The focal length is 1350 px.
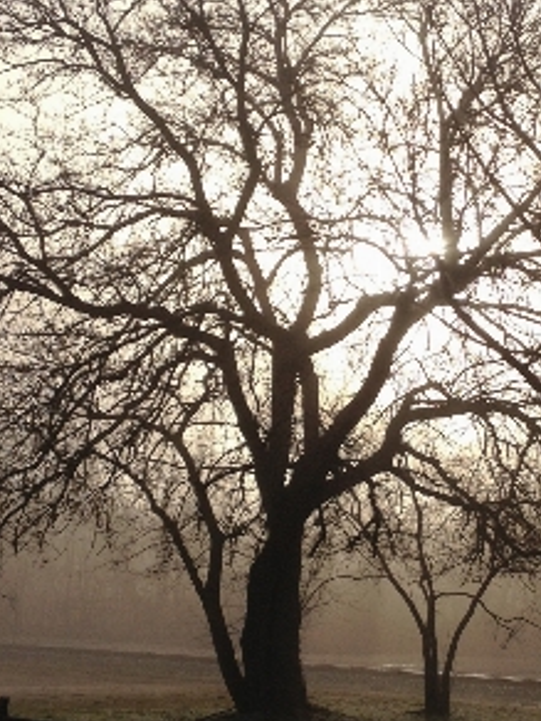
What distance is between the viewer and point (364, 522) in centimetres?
1965

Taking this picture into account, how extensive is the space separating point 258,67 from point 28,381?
5.77 meters

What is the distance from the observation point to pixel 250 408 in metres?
20.8

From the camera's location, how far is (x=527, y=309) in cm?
1758

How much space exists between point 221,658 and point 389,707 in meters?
4.22

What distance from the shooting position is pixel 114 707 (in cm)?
2211

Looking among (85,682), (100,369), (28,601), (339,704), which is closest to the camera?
(100,369)

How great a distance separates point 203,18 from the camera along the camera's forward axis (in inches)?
751

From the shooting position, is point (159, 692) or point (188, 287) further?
point (159, 692)

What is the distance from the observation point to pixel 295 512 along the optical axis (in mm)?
19563

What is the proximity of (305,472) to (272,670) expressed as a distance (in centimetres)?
307

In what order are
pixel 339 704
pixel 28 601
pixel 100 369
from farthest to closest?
pixel 28 601 → pixel 339 704 → pixel 100 369

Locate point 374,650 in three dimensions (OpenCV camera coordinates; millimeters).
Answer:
(5065, 14146, 65390)

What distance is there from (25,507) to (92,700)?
7.44m

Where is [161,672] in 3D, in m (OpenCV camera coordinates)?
(-2.84, 8.22, 35.71)

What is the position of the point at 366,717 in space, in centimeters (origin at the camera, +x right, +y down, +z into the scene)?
(153, 567, 2133)

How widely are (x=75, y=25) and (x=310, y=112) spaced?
3529 mm

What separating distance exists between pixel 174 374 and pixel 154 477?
7.20 feet

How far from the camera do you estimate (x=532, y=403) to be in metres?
18.1

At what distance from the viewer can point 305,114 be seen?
64.4 ft

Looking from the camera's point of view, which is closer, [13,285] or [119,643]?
[13,285]

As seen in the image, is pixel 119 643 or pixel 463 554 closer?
pixel 463 554

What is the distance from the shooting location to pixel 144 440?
1878cm
